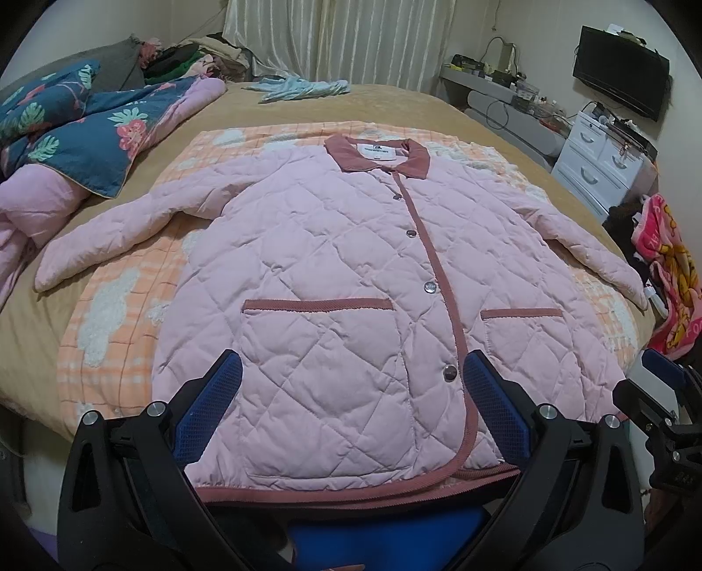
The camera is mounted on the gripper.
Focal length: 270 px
Range to the surface at 550,136? (in centimeters) No need to be exact. 118 centimeters
Quick one: depth of the surface at 441,82? (in centimeters) No need to be exact. 227 centimeters
Length of the straight line joining the surface at 159,194 and the surface at 493,310? (in centimeters) No need to be exact. 55 centimeters
I want to know how far the surface at 159,194 is from the camera. (in centimeters) No need to be exact. 39 centimeters
Please report the distance between the lens and the surface at 361,220. (in centimeters) No need to be exact. 37 centimeters
Camera-to-surface at 493,310 range? (in centimeters) No need to be exact. 27 centimeters
Compare the depth of the surface at 415,151 and the surface at 479,225. Which is farther? The surface at 415,151
